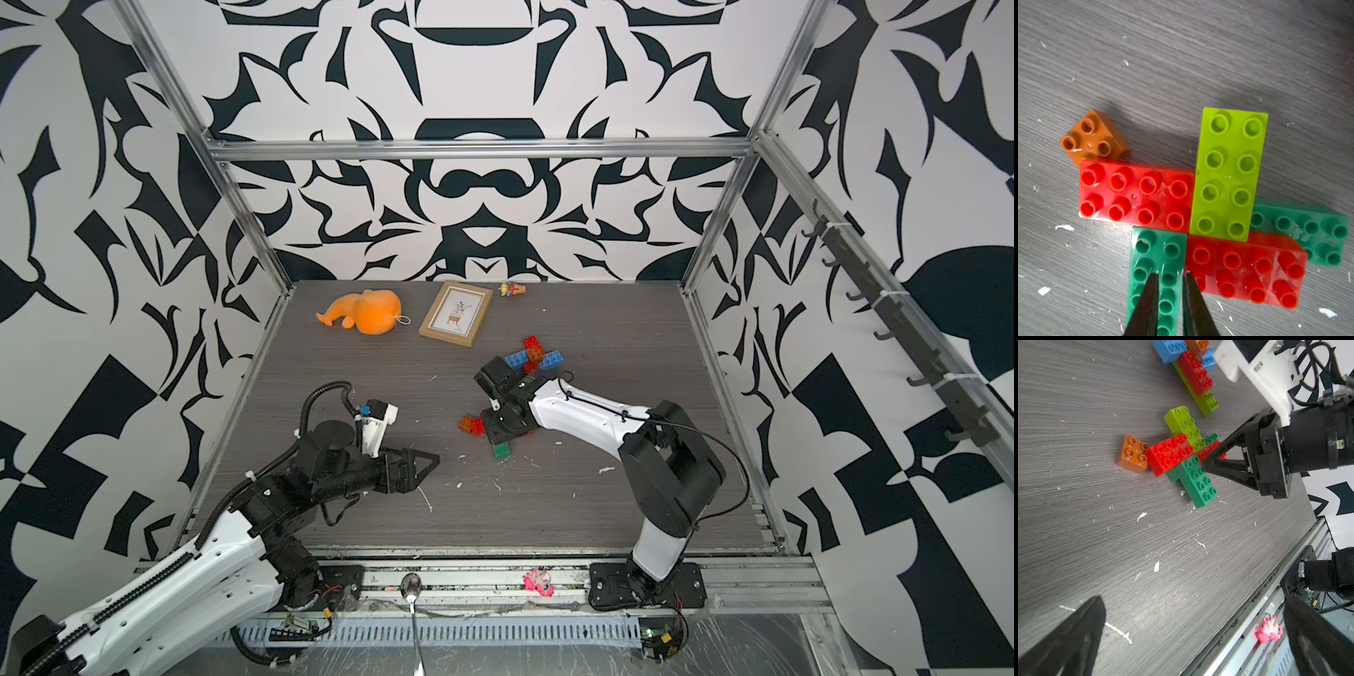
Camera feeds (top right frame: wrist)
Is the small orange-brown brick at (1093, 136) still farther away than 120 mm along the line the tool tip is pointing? No.
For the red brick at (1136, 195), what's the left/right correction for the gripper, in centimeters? Left: 2.2 cm.
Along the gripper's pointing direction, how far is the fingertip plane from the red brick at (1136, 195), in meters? 0.028 m.
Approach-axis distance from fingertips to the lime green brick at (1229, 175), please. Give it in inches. 0.9 in.
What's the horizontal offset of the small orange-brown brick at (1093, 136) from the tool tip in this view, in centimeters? Left: 5.3 cm.
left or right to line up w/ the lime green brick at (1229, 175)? Right.
